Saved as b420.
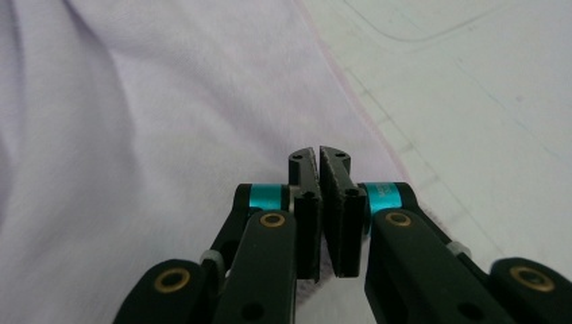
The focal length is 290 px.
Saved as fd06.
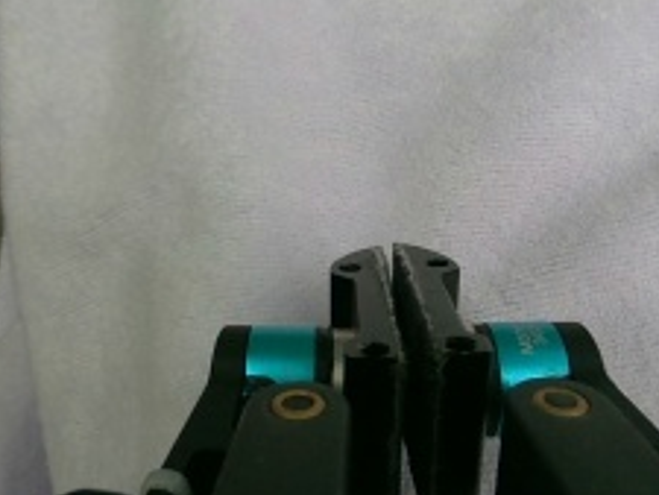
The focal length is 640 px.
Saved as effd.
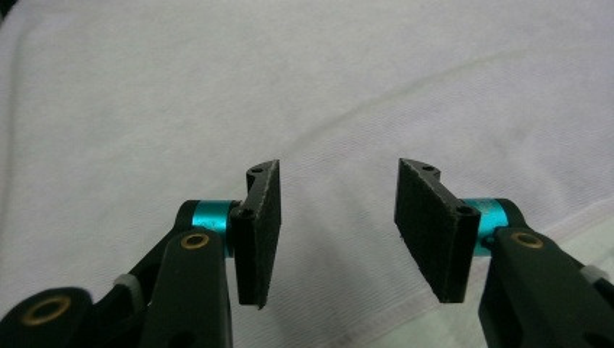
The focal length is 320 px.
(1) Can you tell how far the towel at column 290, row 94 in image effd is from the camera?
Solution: 0.181 m
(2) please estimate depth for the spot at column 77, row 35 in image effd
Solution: 0.235 m
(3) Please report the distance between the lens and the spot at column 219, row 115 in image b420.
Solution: 0.157 m
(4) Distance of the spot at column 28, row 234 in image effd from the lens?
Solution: 0.144 m
